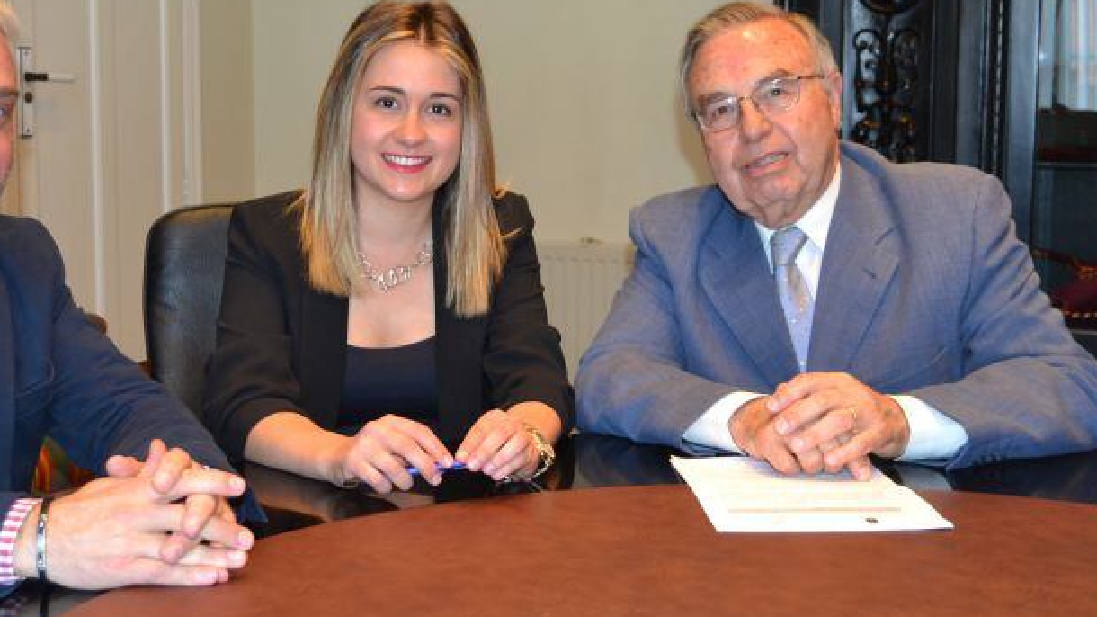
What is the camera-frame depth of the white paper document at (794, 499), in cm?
149.8
